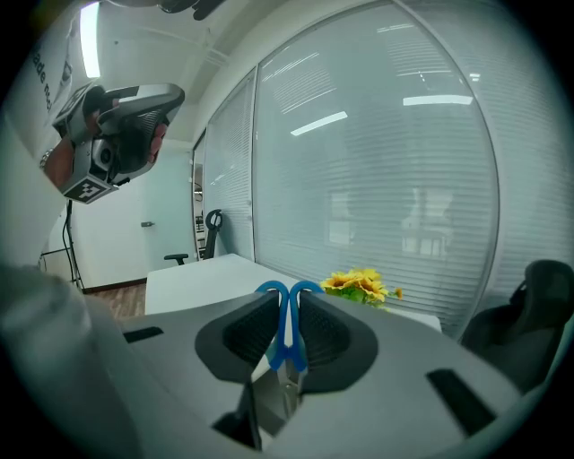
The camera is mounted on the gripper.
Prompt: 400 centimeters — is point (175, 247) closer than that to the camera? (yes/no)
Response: yes

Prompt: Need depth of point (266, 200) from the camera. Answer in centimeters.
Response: Point (266, 200) sits about 70.8 centimeters away.

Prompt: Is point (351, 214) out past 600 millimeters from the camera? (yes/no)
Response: no

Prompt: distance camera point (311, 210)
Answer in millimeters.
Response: Somewhere near 544 millimeters.

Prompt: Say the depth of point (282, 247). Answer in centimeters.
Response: 67.5 centimeters from the camera.

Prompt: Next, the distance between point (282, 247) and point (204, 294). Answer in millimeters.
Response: Best guess: 406 millimeters.

